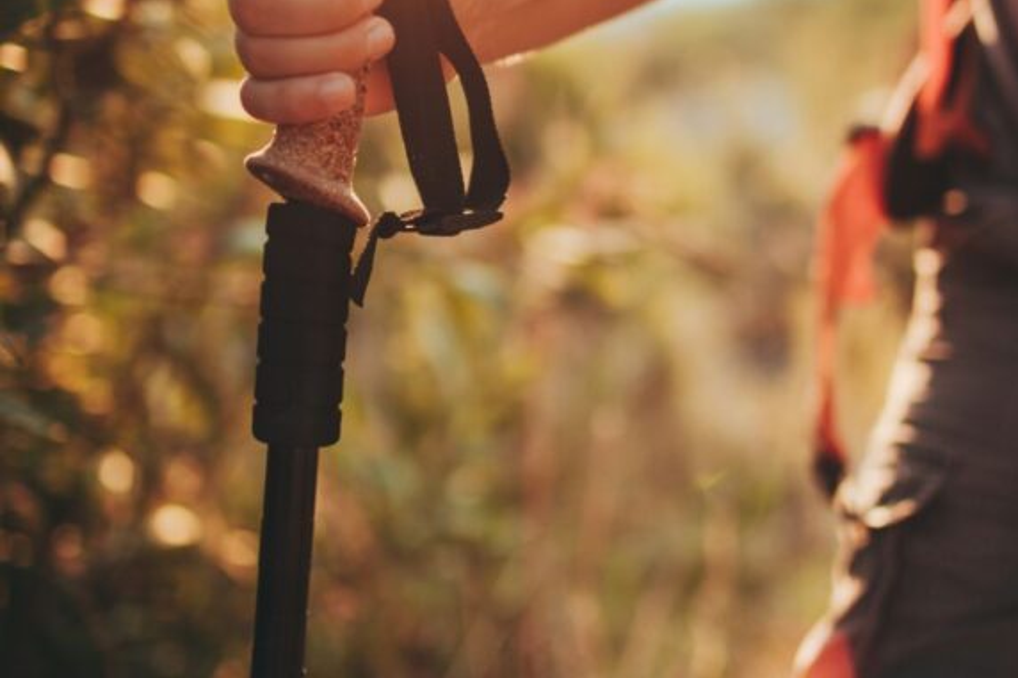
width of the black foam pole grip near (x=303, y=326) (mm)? 34 mm
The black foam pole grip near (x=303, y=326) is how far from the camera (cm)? 77.4 cm
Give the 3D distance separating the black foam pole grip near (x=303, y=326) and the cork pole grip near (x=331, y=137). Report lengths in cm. 7.7 cm
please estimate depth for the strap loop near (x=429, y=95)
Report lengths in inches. 30.7 in
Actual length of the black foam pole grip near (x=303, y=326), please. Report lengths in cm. 9.6 cm
